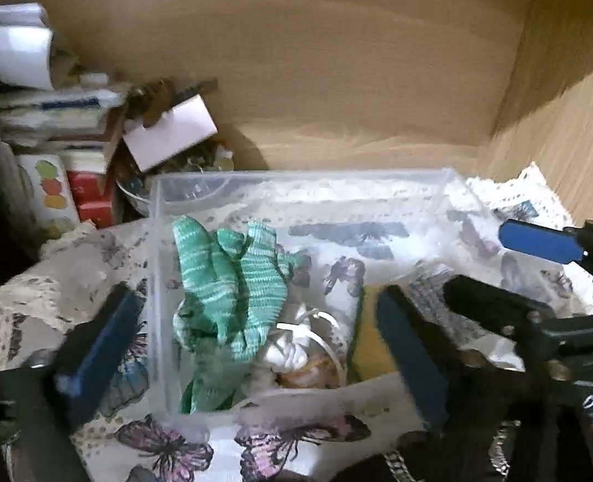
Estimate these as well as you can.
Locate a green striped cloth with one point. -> <230, 283>
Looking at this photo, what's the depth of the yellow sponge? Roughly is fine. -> It's 23 centimetres away.
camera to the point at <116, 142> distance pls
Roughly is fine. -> Roughly 22 centimetres from the viewpoint.
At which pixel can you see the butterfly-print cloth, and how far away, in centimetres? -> <169, 448>, 15 centimetres
